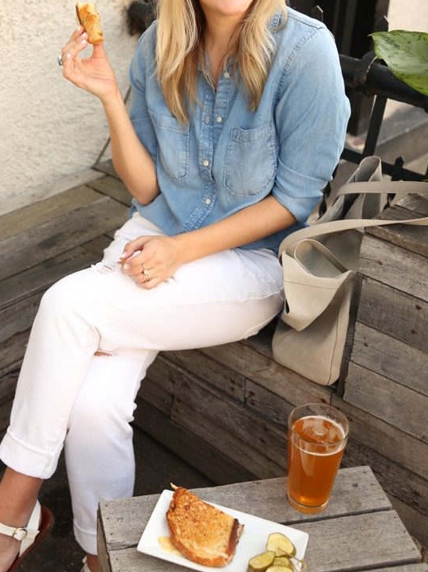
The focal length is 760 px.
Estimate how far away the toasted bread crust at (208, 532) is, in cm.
139.3
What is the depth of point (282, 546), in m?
1.38
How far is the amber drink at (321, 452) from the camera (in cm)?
150.3
